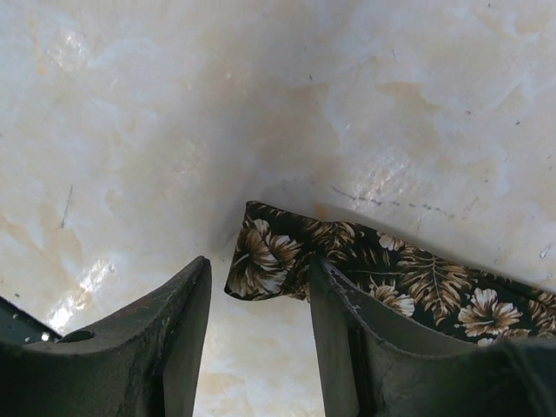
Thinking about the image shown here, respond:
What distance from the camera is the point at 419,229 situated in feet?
0.49

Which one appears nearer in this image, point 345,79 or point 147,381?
point 147,381

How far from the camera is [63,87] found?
0.13m

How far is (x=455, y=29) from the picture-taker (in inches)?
4.82

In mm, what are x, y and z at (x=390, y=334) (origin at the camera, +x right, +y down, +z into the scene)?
(23, 25, 76)

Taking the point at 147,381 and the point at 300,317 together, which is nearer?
the point at 147,381

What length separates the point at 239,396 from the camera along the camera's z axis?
18.5 centimetres

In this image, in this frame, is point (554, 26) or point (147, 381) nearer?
point (147, 381)

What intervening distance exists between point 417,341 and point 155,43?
118mm

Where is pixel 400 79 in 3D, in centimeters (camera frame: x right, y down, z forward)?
(4.2, -4.4, 12.8)

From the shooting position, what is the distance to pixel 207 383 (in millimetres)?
182

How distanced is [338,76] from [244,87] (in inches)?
1.27

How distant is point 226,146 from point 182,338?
0.07 metres

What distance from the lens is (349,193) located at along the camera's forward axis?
5.67 inches

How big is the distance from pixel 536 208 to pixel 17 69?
0.20 m

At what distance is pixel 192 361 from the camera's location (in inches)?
4.21

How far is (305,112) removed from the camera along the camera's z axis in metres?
0.13
